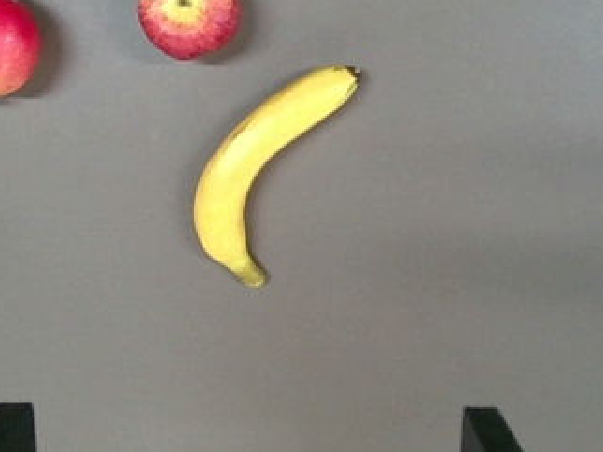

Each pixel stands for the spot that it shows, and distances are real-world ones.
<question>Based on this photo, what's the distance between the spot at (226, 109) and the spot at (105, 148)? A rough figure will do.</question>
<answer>My estimate is 4 inches.</answer>
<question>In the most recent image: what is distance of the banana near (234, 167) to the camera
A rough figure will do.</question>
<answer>I'd estimate 22 inches.</answer>
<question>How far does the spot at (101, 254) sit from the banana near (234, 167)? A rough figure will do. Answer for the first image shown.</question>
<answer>About 6 inches.</answer>
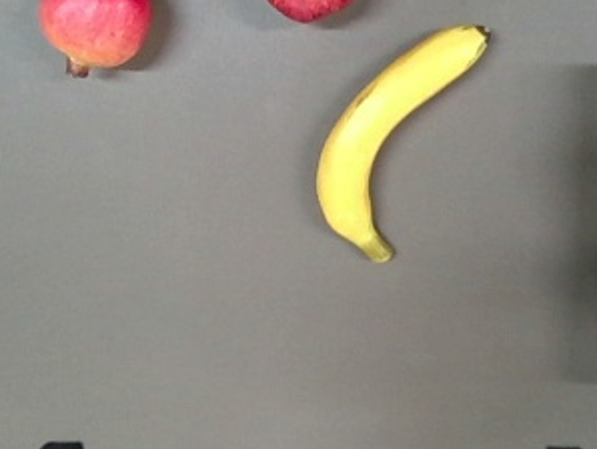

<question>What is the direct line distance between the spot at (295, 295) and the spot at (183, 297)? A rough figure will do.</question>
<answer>Estimated: 4 inches.</answer>
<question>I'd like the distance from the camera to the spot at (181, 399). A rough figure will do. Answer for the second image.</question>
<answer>It's about 26 inches away.</answer>
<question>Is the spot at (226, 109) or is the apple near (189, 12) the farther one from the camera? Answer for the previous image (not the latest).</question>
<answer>The spot at (226, 109) lies farther out.</answer>
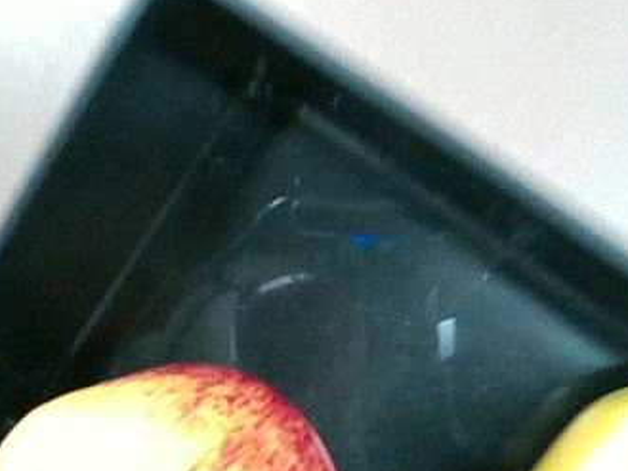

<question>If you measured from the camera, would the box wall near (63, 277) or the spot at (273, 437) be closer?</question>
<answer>Pretty sure it's the spot at (273, 437).</answer>
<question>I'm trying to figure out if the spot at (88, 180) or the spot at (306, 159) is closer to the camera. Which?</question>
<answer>The spot at (88, 180) is closer.</answer>
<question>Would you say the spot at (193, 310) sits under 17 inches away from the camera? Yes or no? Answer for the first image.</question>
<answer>No</answer>
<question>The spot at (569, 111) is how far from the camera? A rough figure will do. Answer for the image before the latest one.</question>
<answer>Roughly 23 inches.</answer>
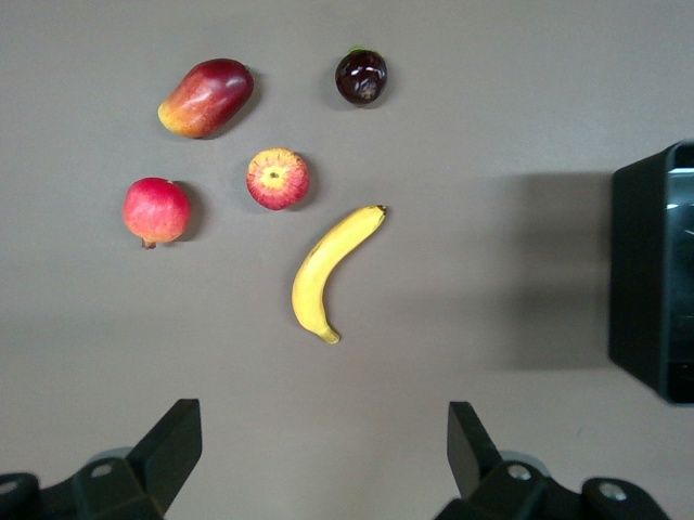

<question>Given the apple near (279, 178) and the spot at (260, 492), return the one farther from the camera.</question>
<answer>The spot at (260, 492) is deeper.</answer>
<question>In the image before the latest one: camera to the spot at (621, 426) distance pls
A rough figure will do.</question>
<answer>Close to 9 inches.</answer>
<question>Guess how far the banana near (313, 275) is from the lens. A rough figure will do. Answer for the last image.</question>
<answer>Looks like 21 inches.</answer>
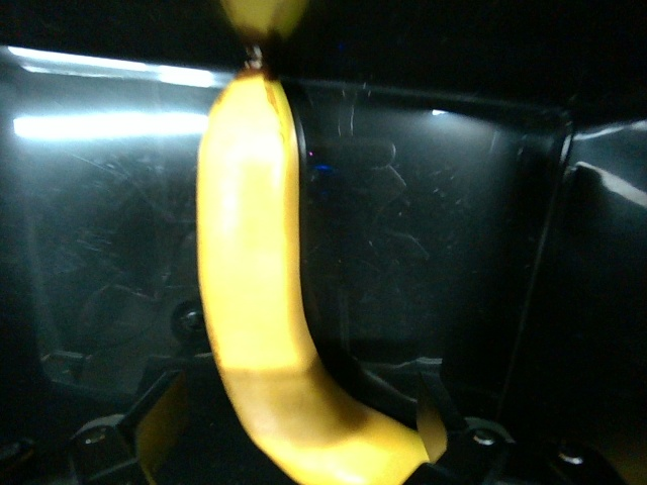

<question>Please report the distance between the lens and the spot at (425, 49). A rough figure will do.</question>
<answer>Around 5 inches.</answer>
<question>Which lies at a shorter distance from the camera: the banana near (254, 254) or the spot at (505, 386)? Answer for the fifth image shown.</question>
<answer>The banana near (254, 254) is closer.</answer>
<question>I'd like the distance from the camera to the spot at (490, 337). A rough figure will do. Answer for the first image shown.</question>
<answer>About 24 inches.</answer>
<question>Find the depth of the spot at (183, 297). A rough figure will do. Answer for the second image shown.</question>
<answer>Depth: 25 inches.</answer>
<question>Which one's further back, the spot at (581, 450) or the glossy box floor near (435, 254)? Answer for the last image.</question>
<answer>The glossy box floor near (435, 254) lies farther out.</answer>
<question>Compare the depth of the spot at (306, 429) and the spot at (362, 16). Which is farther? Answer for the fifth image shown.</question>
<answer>I think the spot at (306, 429).</answer>
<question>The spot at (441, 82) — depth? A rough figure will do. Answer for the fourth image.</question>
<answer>Looks like 20 inches.</answer>
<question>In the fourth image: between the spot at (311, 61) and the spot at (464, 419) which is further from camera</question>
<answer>My answer is the spot at (311, 61).</answer>
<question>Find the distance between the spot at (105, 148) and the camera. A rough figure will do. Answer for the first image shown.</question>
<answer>23 inches or so.</answer>
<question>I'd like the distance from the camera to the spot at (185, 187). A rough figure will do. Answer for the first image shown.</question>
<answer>23 inches.</answer>
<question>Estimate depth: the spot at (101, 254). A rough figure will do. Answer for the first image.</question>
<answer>24 inches or so.</answer>
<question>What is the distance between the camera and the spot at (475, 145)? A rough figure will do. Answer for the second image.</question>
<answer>23 inches or so.</answer>
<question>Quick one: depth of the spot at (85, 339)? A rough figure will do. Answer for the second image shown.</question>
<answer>I'd say 26 inches.</answer>
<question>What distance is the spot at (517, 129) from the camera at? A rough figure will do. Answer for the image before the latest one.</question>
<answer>The depth is 21 inches.</answer>
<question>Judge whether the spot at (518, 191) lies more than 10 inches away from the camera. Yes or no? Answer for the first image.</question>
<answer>Yes</answer>
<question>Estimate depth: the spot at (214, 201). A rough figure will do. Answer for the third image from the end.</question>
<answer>About 11 inches from the camera.</answer>
